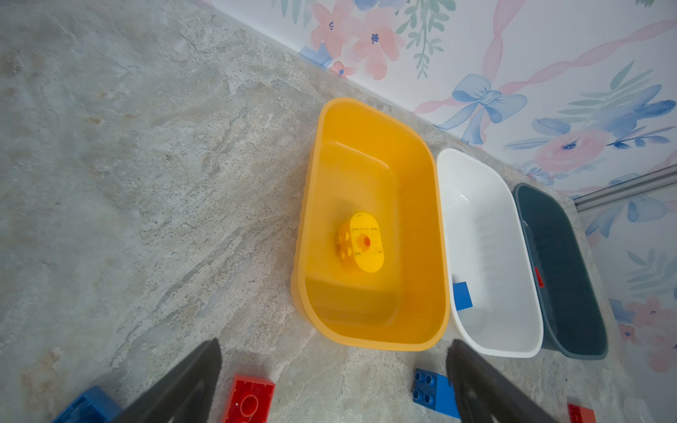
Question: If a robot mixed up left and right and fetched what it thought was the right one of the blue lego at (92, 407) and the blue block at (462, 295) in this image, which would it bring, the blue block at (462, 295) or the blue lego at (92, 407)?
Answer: the blue lego

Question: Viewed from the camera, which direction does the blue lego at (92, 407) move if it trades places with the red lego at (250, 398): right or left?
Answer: right

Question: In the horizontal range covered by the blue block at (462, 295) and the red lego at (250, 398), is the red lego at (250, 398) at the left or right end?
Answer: left

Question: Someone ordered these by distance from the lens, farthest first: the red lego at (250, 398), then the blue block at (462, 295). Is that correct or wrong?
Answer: wrong

